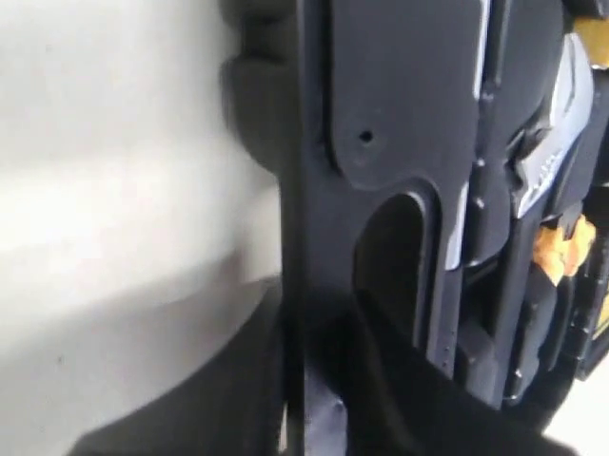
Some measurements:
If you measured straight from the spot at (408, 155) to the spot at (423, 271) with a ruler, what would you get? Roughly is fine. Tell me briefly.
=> My estimate is 3 cm.
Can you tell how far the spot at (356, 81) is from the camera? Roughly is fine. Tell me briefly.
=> Roughly 9 cm from the viewpoint.
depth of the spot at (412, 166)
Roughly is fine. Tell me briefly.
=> 10 cm from the camera.
